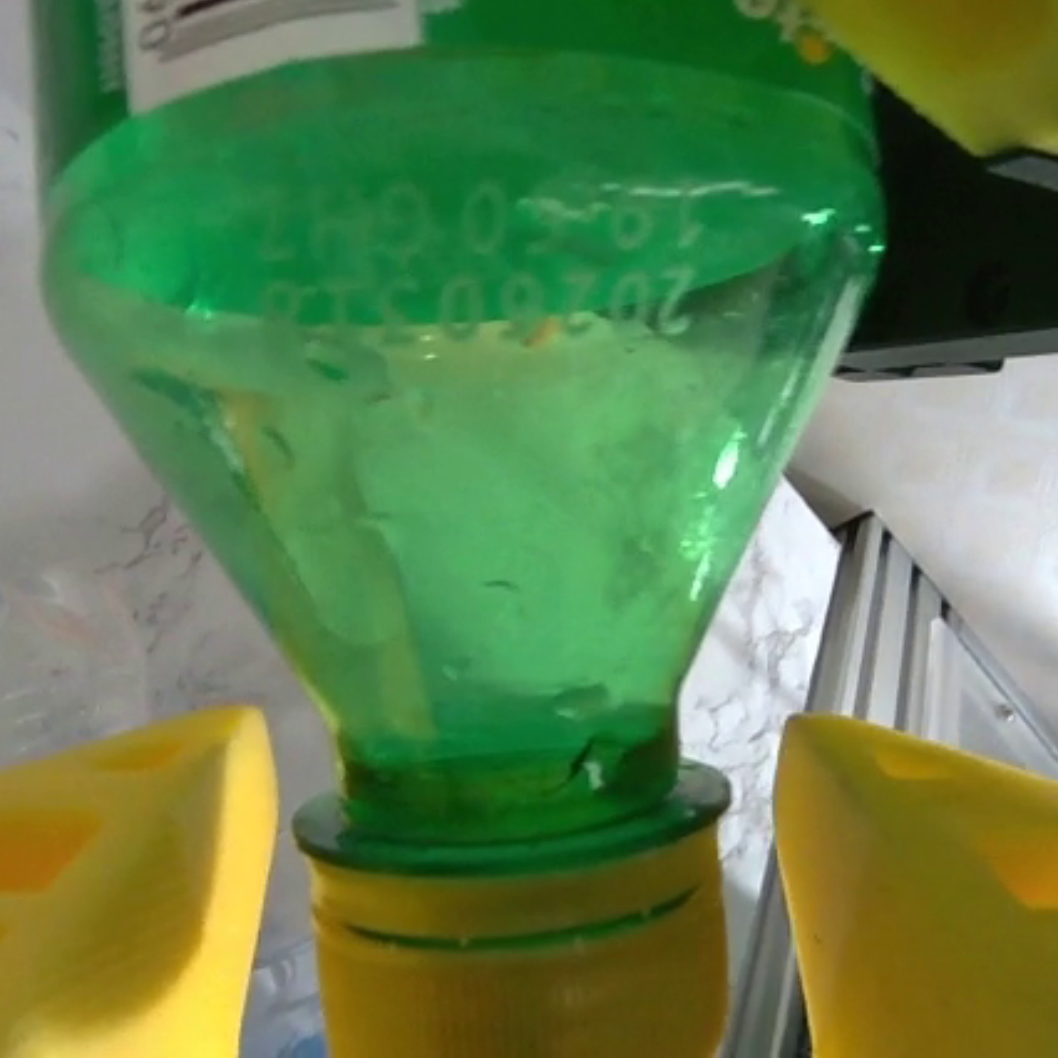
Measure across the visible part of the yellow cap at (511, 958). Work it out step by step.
Actual size ~ 3.3 cm
Endpoints: (321, 974), (722, 941)
Apparent size = sqrt((722 - 321)**2 + (974 - 941)**2) = 402 px
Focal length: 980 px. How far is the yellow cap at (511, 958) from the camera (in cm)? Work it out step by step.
Distance from the camera = focal length * actual size / apparent size = 980 * 3.3 / 402 = 8.0 cm
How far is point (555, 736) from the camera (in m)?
0.074
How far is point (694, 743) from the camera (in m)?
0.362
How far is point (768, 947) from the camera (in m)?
0.330
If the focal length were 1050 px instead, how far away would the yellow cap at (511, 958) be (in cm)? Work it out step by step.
Distance from the camera = focal length * actual size / apparent size = 1050 * 3.3 / 402 = 8.6 cm
